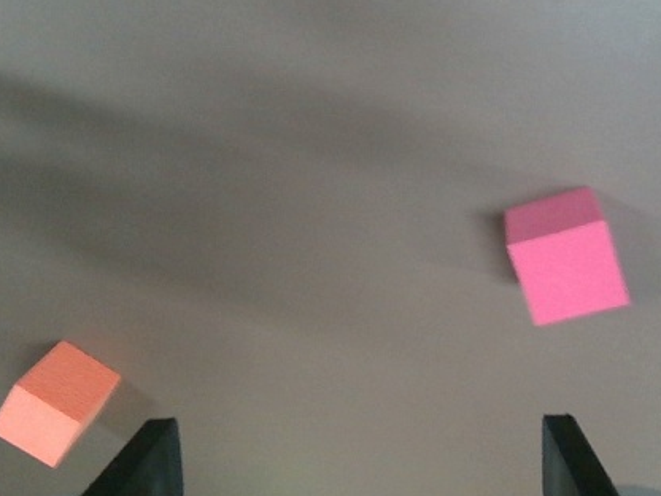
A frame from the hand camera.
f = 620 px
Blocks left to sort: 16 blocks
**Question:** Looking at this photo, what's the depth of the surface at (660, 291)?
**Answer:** around 413 mm

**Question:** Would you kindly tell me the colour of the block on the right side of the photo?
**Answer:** Bright pink

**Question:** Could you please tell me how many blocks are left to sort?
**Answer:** 16 blocks

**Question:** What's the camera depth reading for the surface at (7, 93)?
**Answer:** around 471 mm

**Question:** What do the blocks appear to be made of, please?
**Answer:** Possibly foam or painted wood

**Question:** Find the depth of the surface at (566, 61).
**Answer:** around 362 mm

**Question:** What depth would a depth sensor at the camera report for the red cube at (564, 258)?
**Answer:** around 360 mm

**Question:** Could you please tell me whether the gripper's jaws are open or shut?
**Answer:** Open

